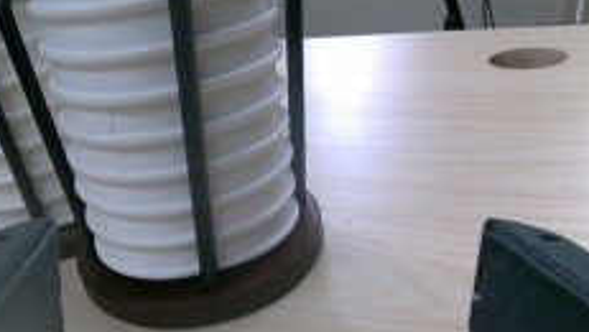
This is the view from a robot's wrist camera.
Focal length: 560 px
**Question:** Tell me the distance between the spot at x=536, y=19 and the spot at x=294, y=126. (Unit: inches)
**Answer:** Straight line: 56.2 in.

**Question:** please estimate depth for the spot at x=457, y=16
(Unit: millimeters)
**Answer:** About 1141 mm.

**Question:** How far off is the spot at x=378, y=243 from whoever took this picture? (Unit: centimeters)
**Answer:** I'd say 23.6 cm.

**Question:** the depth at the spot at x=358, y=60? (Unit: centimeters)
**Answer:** Estimated at 47.9 cm.

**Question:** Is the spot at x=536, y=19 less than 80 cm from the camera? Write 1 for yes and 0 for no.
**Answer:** 0

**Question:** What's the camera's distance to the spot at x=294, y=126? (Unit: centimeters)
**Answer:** The depth is 22.9 cm.

